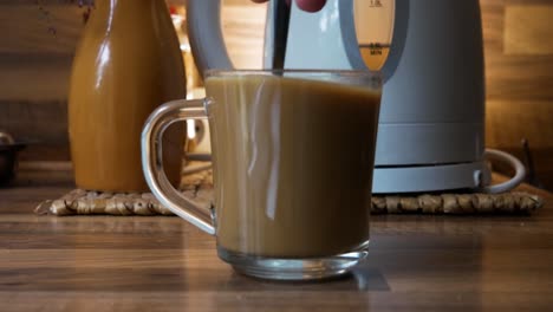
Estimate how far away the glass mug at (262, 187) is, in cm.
43.5
